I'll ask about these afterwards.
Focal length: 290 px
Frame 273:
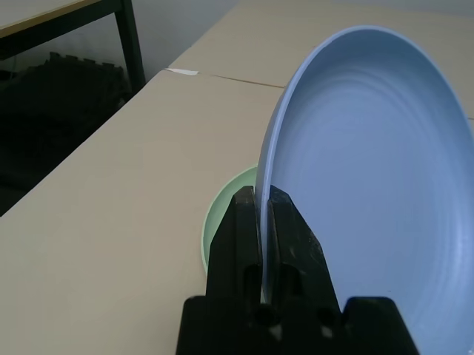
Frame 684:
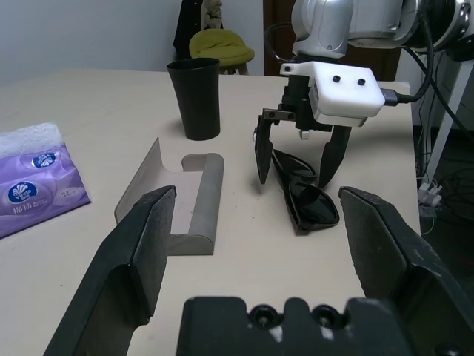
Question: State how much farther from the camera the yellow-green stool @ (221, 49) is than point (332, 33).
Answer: 154.1 centimetres

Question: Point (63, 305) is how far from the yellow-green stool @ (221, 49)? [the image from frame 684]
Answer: 180.6 centimetres

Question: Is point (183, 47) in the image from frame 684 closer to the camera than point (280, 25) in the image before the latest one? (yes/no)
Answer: no

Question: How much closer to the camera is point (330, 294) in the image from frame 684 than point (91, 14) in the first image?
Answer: 65.7 centimetres

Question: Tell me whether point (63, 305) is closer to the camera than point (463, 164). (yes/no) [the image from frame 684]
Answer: yes

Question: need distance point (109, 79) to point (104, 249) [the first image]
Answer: 140.8 centimetres

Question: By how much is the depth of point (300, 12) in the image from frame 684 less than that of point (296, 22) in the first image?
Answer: 45.3 centimetres

